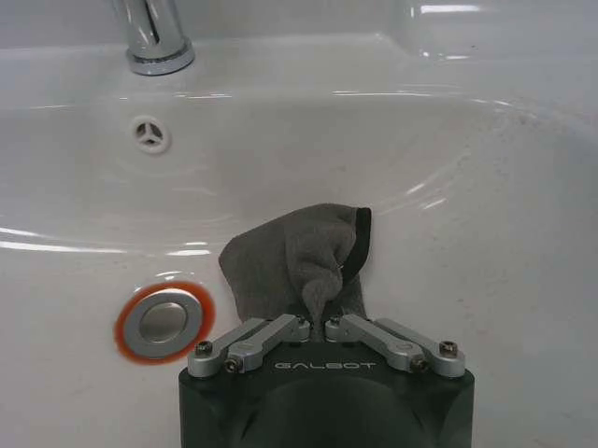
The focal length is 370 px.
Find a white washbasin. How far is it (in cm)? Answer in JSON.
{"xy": [476, 177], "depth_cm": 23.3}
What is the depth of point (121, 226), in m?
0.29
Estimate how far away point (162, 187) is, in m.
0.28
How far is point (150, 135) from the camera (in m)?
0.26
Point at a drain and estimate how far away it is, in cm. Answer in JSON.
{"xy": [150, 134], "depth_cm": 25.6}
